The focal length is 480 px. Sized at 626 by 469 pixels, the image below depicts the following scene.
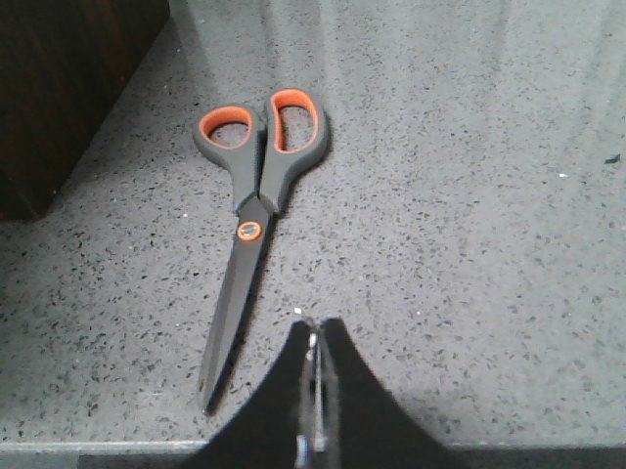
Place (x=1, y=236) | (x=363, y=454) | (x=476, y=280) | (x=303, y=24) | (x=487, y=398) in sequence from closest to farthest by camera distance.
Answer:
(x=363, y=454) → (x=487, y=398) → (x=476, y=280) → (x=1, y=236) → (x=303, y=24)

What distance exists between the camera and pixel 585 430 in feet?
0.51

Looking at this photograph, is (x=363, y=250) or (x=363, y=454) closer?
(x=363, y=454)

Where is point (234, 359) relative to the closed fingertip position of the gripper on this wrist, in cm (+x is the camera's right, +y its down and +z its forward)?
(-3.3, 2.0, 6.9)

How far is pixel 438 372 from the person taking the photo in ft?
0.57

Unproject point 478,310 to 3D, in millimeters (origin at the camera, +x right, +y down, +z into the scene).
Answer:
(64, 34, 190)

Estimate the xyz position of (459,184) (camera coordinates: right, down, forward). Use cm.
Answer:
(7.2, -2.0, 24.2)

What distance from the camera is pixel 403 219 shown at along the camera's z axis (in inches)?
9.00

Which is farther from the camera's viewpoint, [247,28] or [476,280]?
[247,28]

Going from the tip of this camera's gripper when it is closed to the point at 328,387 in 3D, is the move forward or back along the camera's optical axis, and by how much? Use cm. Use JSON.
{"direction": "back", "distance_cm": 3.3}

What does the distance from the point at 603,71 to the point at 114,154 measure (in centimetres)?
30.4

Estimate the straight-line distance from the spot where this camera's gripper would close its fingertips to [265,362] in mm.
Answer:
73

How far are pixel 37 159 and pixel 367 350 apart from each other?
195 millimetres

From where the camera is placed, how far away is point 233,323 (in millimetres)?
189

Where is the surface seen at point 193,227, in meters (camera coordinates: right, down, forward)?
(-0.062, 0.001, 0.240)

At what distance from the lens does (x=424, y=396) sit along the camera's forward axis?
0.17 m

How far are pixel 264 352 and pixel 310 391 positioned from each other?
0.11 metres

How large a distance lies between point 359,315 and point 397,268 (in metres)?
0.03

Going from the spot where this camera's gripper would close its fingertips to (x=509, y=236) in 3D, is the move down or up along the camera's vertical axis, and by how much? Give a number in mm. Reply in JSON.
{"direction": "up", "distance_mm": 26}

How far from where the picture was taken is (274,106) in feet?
0.96

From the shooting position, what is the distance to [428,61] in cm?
33.1

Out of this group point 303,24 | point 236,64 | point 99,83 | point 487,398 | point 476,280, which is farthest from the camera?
point 303,24

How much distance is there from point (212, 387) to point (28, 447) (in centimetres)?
6.7

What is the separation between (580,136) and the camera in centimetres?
25.9

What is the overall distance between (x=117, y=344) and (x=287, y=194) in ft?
0.35

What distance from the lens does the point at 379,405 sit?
7.7 centimetres

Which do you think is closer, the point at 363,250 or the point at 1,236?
the point at 363,250
